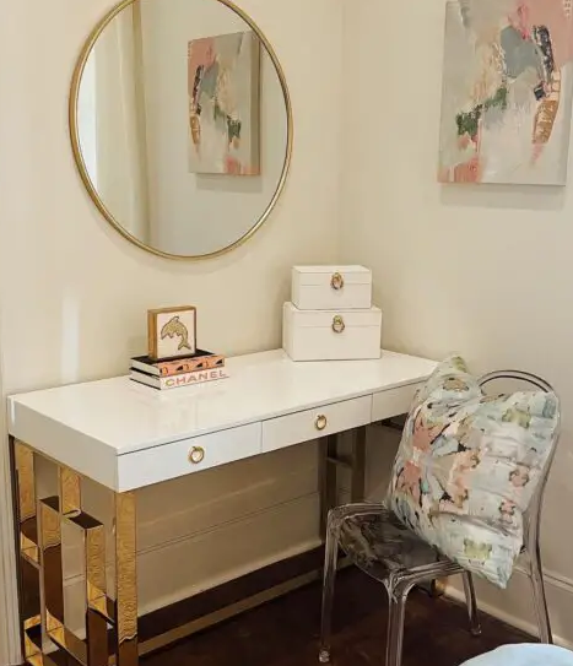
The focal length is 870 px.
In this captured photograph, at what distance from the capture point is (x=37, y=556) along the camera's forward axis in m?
2.32

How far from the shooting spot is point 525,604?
2.59 meters

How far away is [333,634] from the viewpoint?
8.48ft

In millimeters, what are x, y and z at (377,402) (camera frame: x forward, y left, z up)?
(2429, -255, -197)

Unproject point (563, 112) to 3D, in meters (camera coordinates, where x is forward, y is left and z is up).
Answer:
(2.32, -0.74, 0.58)

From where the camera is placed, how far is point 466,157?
2549mm

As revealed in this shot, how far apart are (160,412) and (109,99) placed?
2.81 feet

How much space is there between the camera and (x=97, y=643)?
2.15 m

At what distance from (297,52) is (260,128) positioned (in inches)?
11.4

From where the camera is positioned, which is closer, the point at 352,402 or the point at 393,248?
the point at 352,402

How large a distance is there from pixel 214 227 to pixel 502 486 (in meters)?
1.16

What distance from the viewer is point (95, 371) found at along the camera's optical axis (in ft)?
7.98

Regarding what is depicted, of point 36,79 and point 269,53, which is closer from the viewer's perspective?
point 36,79

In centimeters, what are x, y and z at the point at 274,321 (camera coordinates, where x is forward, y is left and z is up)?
(287, 4, 4)

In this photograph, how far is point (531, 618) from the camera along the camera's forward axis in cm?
258

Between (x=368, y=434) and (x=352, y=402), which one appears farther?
(x=368, y=434)

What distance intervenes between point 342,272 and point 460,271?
360mm

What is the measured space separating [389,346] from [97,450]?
127 centimetres

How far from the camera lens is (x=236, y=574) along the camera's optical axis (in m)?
2.88

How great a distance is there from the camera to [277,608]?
2746 mm

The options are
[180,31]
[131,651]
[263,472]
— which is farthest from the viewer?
[263,472]

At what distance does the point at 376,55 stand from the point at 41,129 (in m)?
1.13

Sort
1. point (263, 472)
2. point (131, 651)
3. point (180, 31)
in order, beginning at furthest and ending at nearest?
point (263, 472)
point (180, 31)
point (131, 651)
